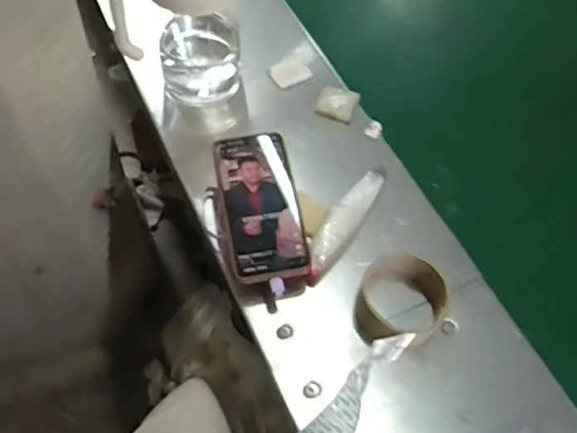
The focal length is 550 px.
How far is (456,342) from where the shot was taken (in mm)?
539

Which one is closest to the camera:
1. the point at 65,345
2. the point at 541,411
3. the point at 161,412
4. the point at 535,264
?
the point at 541,411

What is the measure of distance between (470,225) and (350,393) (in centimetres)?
42.2

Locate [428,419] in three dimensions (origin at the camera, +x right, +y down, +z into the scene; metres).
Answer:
(0.127, 0.185, 0.506)

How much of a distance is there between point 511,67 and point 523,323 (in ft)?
1.29

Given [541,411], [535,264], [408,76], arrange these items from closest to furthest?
1. [541,411]
2. [535,264]
3. [408,76]

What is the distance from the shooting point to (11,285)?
857mm

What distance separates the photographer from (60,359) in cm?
106.0

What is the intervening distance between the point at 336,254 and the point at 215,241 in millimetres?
126

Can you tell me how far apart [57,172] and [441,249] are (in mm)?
498

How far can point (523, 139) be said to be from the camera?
79.9cm

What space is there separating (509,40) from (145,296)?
0.85 m

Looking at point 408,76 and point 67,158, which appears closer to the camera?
point 67,158

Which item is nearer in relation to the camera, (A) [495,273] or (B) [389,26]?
(A) [495,273]

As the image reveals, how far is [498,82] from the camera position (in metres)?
0.85

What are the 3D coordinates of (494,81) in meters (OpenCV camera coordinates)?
(0.314, -0.206, 0.852)

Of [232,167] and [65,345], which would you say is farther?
[65,345]

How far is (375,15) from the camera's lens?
94.7cm

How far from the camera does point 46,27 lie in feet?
1.92

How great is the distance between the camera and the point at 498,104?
836 mm

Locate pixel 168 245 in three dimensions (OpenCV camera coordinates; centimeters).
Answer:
(-29.1, 7.1, 131.6)

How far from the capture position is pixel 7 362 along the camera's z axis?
1027 mm

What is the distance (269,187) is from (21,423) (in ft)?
2.67
